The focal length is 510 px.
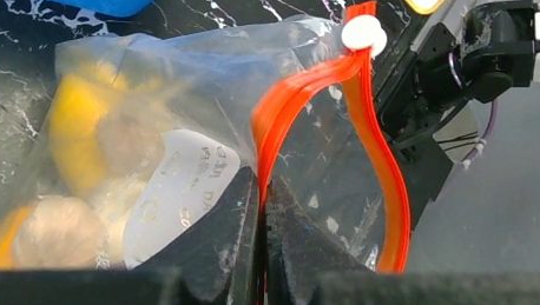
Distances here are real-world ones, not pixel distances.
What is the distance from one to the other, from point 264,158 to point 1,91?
0.309m

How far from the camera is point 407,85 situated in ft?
1.904

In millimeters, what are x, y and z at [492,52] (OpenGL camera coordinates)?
(212, 96, -480)

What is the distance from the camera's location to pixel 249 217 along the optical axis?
10.7cm

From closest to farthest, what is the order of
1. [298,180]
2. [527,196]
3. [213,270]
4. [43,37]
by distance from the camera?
1. [213,270]
2. [43,37]
3. [298,180]
4. [527,196]

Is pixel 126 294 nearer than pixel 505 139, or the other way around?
pixel 126 294

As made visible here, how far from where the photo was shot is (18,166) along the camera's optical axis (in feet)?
1.180

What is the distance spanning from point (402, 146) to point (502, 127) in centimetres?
20.7

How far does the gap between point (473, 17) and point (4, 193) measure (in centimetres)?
45.6

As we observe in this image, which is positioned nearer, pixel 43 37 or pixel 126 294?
pixel 126 294

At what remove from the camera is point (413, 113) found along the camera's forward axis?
0.577m

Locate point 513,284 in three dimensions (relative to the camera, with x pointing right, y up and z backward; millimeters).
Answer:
(16, -9, -34)

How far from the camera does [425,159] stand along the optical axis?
0.578 metres

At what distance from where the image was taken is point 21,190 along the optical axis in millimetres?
351

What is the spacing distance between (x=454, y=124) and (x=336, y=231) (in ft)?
0.750

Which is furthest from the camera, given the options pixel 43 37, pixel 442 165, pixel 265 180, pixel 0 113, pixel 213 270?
pixel 442 165

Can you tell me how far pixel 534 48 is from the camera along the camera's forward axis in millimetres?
465

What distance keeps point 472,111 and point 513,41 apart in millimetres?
179

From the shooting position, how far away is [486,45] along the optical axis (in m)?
0.487

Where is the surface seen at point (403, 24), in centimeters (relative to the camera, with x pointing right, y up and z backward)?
(16.6, 15.9, -62.1)

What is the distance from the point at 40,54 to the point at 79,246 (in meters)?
0.196

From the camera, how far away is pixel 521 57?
0.472 m

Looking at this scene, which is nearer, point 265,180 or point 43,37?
point 265,180
